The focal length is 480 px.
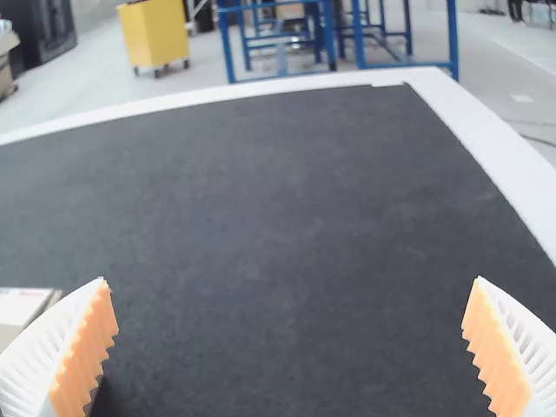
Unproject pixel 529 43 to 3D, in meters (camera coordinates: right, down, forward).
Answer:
(3.062, -2.194, 4.838)

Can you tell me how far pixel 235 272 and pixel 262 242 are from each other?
51mm

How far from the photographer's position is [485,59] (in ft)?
13.731

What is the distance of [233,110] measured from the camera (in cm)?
87.8

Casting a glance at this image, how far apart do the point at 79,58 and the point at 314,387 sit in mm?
7229

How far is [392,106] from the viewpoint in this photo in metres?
0.805

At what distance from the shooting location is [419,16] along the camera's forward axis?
603.0cm

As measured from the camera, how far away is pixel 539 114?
111.16 inches

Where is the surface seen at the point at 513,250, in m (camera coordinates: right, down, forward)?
(0.224, 0.031, 0.418)

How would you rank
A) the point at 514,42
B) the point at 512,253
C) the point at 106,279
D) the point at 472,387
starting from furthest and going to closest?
the point at 514,42, the point at 106,279, the point at 512,253, the point at 472,387

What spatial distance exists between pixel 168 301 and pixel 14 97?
20.193 ft

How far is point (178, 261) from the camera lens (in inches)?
18.63

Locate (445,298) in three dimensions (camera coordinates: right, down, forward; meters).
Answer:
(0.135, 0.067, 0.379)

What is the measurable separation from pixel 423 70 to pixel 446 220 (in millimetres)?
670

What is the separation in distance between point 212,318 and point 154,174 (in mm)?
336

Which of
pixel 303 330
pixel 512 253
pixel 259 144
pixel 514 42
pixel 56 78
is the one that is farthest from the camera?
pixel 56 78

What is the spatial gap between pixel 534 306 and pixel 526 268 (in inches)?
2.07

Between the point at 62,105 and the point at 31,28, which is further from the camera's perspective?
the point at 31,28

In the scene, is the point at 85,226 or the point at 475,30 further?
the point at 475,30

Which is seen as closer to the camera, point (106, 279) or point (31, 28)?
point (106, 279)

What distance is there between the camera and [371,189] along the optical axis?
1.821 ft

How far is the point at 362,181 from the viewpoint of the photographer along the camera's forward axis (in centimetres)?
57.6

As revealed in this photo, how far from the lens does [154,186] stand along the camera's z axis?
63.4cm
